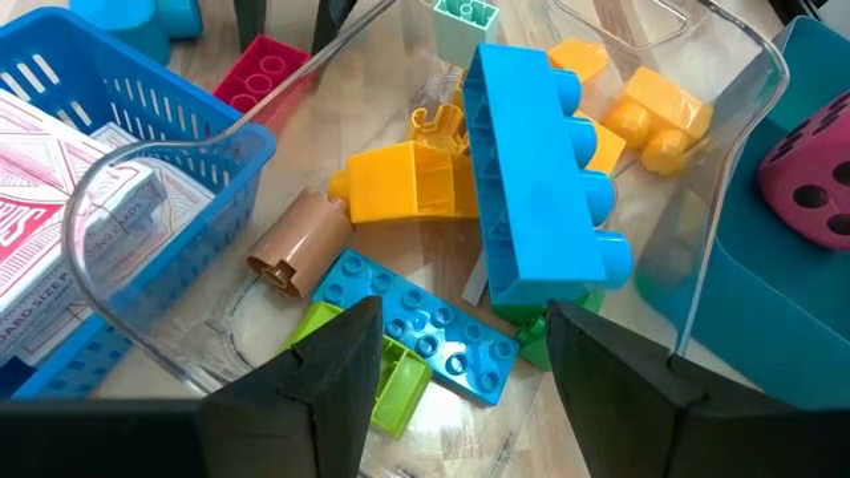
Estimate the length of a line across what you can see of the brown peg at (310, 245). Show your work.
Actual size ≈ 3.0 cm
Opposite edges: (278, 219), (331, 262)
Size in pixels = √((331 - 278)² + (262 - 219)²) = 68 px
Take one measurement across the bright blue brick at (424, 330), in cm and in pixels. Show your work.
Actual size ≈ 9.5 cm
Opposite edges: (327, 276), (506, 377)
Size in pixels = √((506 - 327)² + (377 - 276)²) = 206 px
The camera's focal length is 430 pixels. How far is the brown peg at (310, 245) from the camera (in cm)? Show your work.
Depth = focal length × actual size / size in pixels = 430 × 3.0 / 68 = 19.0 cm
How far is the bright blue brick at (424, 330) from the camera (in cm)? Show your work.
Depth = focal length × actual size / size in pixels = 430 × 9.5 / 206 = 19.8 cm
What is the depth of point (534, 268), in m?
0.17
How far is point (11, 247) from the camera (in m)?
0.13
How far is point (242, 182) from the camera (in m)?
0.17
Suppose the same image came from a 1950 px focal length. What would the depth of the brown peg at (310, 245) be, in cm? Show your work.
Depth = focal length × actual size / size in pixels = 1950 × 3.0 / 68 = 86.0 cm
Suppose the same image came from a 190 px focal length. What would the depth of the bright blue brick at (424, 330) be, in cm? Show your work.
Depth = focal length × actual size / size in pixels = 190 × 9.5 / 206 = 8.8 cm
